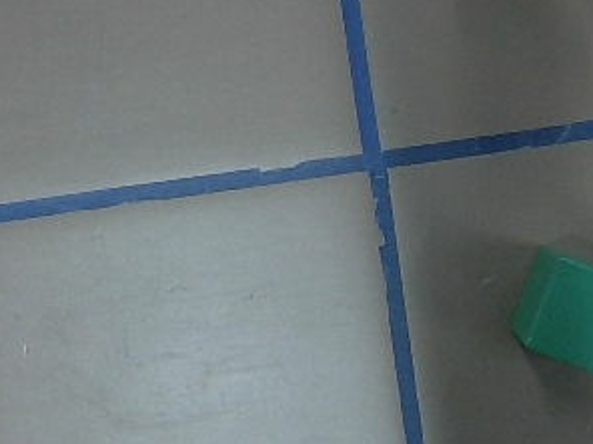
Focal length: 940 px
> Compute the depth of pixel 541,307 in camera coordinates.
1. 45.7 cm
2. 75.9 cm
1
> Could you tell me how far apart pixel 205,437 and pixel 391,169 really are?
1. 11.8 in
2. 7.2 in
2
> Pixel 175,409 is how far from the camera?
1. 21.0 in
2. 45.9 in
1
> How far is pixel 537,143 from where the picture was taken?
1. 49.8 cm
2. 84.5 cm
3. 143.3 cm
1
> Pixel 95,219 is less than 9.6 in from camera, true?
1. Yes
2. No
2
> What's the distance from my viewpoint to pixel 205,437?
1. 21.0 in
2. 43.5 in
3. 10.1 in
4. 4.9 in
1
